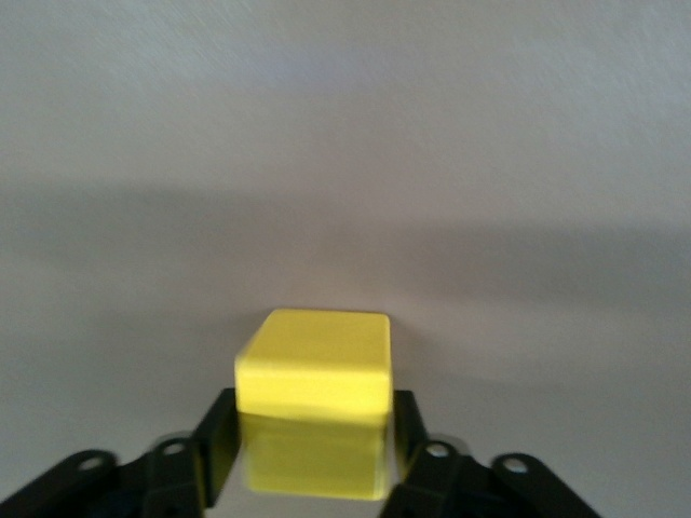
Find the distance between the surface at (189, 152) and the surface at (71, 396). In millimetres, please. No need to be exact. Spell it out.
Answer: One hundred thirty-five millimetres
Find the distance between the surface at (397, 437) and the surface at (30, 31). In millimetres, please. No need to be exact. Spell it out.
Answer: One hundred ninety-nine millimetres
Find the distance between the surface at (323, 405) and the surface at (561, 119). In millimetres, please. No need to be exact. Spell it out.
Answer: One hundred thirty-one millimetres
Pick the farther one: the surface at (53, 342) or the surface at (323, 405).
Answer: The surface at (53, 342)
